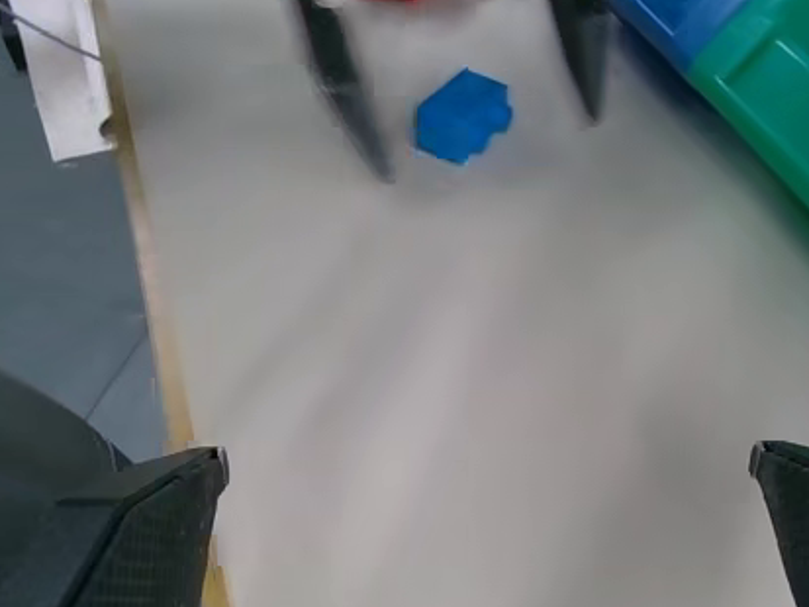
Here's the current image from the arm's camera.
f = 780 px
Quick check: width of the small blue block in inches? About 1.0 in, judging by the image.
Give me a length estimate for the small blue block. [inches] About 1.4 in.
